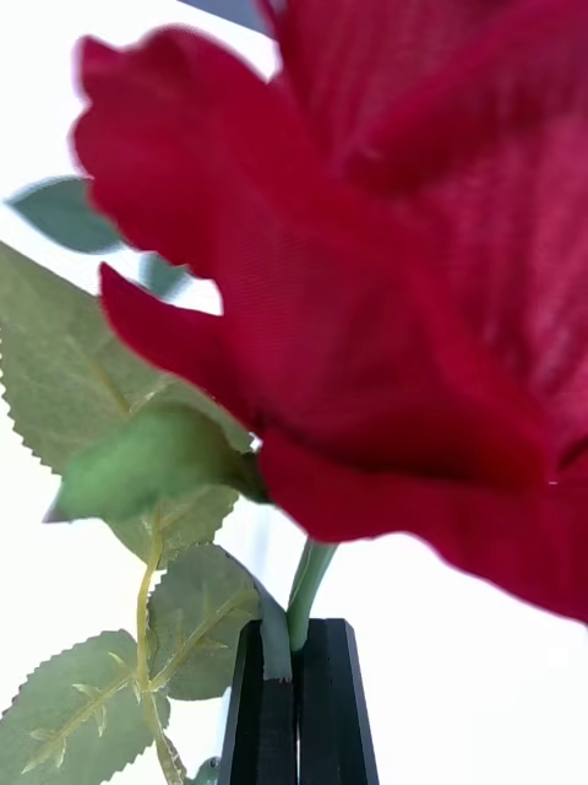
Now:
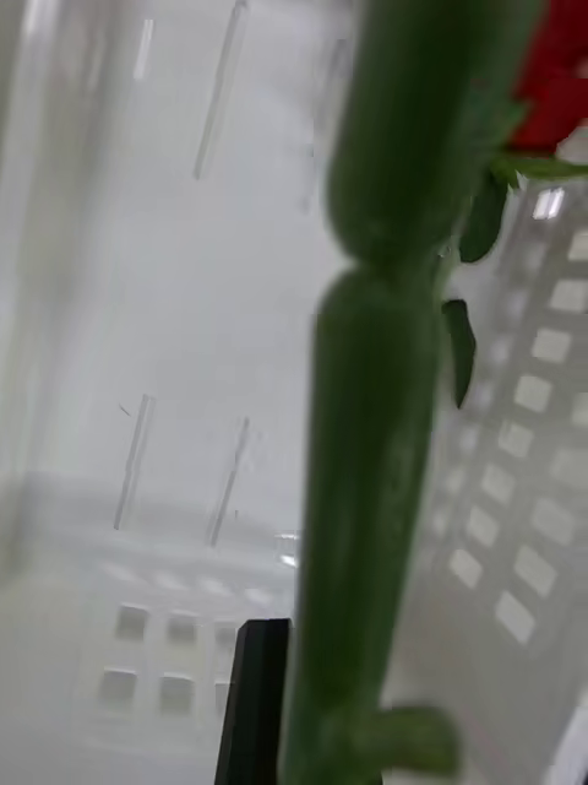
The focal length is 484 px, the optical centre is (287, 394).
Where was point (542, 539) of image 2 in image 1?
out of view
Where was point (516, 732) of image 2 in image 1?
out of view
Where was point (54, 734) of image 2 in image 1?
out of view
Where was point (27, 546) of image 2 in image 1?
out of view
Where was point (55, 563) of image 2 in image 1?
out of view
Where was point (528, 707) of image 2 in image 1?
out of view
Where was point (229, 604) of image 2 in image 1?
out of view
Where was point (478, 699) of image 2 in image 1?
out of view
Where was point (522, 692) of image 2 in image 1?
out of view
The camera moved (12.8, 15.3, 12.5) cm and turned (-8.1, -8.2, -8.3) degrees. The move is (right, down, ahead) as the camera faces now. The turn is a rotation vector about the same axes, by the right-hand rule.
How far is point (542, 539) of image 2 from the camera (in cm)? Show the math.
Match in image 1: out of view, so can't triangulate
Depth by eye ≈ 21.9 cm
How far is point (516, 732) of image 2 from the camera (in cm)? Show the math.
Match in image 1: out of view, so can't triangulate
Depth by eye ≈ 20.7 cm
